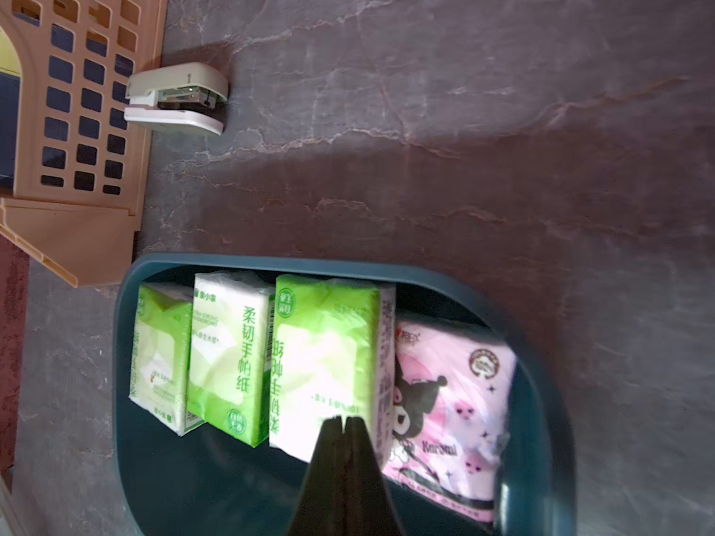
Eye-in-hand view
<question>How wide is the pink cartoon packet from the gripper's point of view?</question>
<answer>about 4.5 cm</answer>
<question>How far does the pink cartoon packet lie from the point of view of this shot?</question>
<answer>about 12.8 cm</answer>
